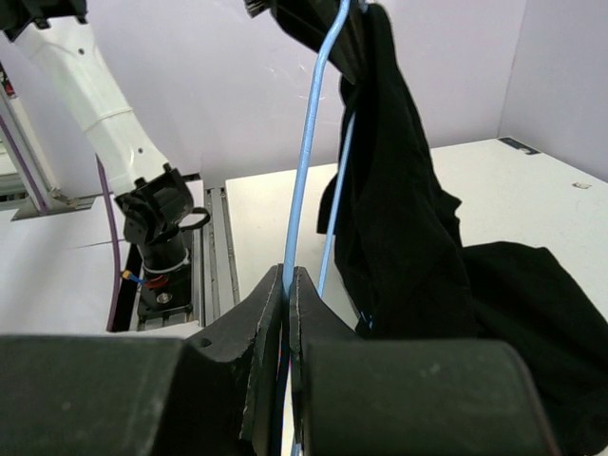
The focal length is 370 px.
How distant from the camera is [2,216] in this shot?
737mm

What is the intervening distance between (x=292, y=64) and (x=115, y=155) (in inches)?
17.32

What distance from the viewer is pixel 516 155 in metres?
0.82

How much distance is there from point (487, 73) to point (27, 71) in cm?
92.9

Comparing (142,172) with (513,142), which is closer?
(142,172)

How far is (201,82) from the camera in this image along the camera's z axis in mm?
723

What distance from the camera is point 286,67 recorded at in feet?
2.44

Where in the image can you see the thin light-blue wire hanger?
(302,171)

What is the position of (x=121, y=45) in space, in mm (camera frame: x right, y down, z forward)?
(-328, -338, 659)

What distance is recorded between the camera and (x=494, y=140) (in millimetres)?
898

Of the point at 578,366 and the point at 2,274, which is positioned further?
the point at 2,274

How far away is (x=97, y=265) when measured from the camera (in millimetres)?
580

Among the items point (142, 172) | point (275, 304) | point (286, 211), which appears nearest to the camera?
point (275, 304)

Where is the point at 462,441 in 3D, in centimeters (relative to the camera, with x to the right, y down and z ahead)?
(1.3, 1.7, 2.9)

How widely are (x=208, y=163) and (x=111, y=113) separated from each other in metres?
0.39

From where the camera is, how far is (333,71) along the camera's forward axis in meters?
0.77

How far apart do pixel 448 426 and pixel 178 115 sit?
0.80 meters

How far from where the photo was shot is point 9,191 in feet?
2.66
